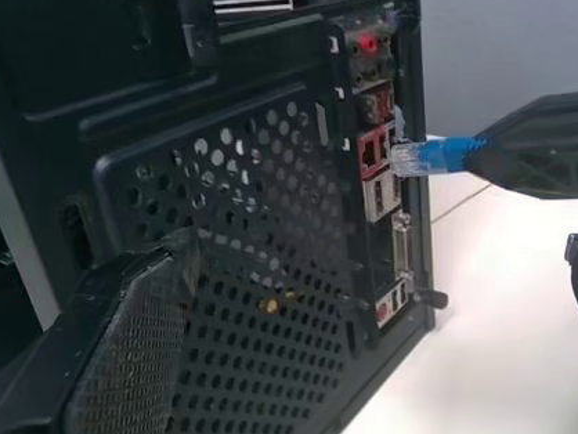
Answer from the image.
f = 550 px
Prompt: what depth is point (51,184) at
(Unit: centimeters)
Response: It's roughly 14.1 cm from the lens.

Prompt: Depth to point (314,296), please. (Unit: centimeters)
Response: About 23.4 cm from the camera.

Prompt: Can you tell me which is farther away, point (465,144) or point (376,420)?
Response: Farther: point (376,420)

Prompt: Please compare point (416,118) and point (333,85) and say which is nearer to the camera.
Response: Point (333,85), by the look of it.

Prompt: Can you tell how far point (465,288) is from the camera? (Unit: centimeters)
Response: Around 34.8 cm.

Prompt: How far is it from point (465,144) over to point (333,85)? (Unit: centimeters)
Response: Around 5.7 cm, point to point.

